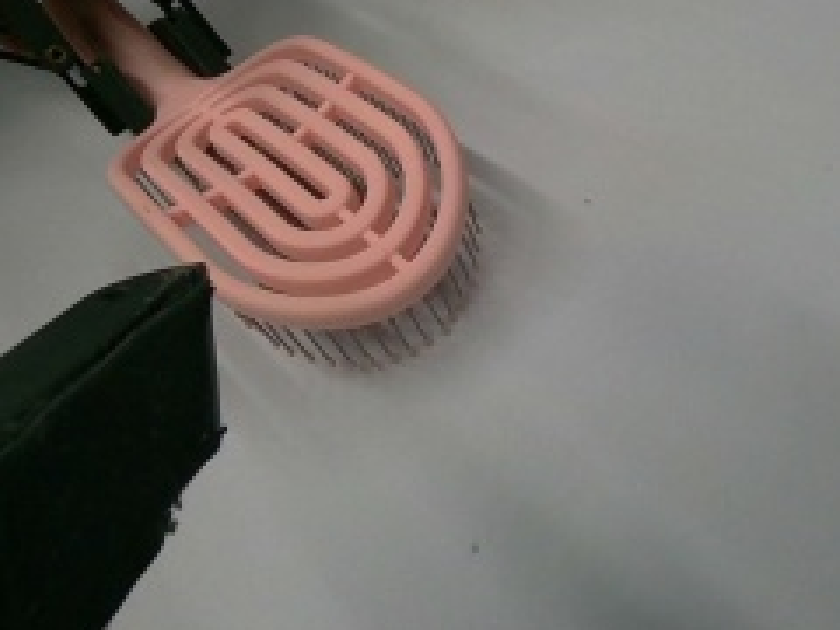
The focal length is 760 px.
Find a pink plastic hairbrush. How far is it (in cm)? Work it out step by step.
Location: (292, 176)
Edge pixels: (167, 244), (355, 56)
Size in the image = sqrt((355 - 167)^2 + (244 - 56)^2) = 266 px
Actual size ≈ 7.3 cm
Depth = focal length * actual size / size in the image = 760 * 7.3 / 266 = 20.9 cm
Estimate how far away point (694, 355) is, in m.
0.175
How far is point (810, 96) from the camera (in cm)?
22.3
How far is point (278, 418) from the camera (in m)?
0.187
